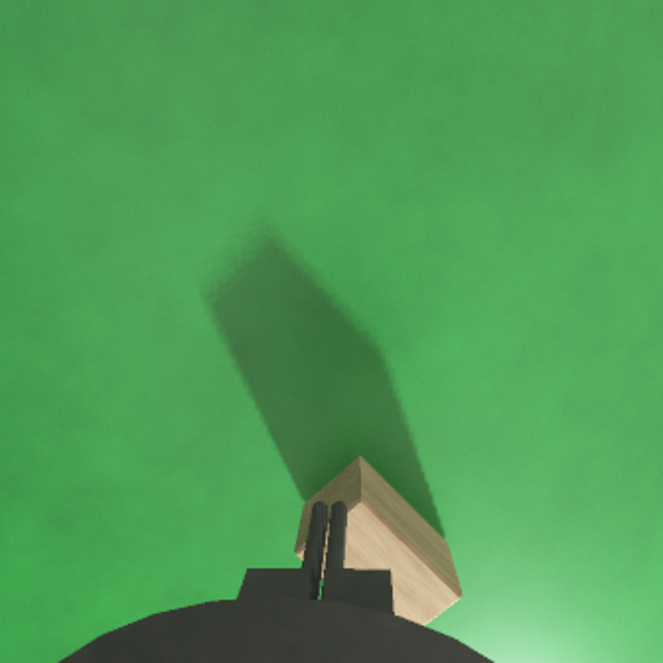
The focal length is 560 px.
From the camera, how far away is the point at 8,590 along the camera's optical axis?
10.05 inches

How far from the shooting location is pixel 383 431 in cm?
23.4

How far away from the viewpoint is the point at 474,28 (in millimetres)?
209

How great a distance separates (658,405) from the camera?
8.93 inches

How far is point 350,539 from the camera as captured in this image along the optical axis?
199 millimetres

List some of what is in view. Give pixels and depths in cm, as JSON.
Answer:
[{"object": "block", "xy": [389, 541], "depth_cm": 19.8}]

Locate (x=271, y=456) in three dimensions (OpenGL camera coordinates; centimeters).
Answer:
(-2.6, -5.5, -23.8)

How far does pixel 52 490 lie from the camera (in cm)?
24.6

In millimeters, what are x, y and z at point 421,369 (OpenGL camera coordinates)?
(37, -17, -229)

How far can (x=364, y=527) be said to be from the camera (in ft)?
0.648

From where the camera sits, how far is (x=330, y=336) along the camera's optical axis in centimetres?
22.9
